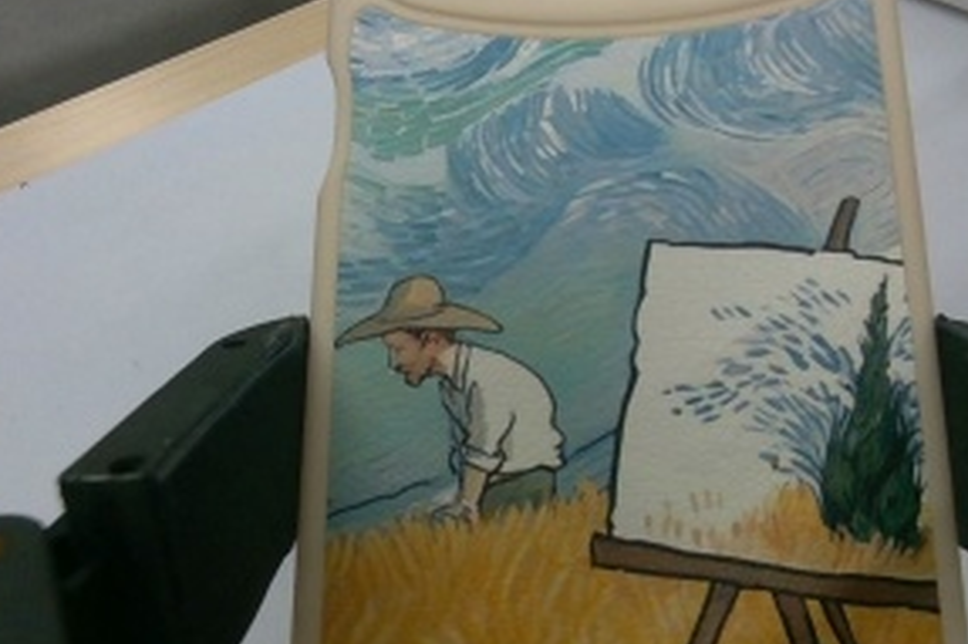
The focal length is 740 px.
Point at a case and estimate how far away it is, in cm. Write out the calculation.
Position in the image: (602, 237)
Edge pixels: (315, 303), (929, 303)
Size in the image = 929 - 315 = 614 px
Actual size ≈ 7.2 cm
Depth = focal length * actual size / size in the image = 740 * 7.2 / 614 = 8.7 cm
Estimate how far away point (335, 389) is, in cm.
8.3
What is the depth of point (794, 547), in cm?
7.8
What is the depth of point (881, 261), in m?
0.085
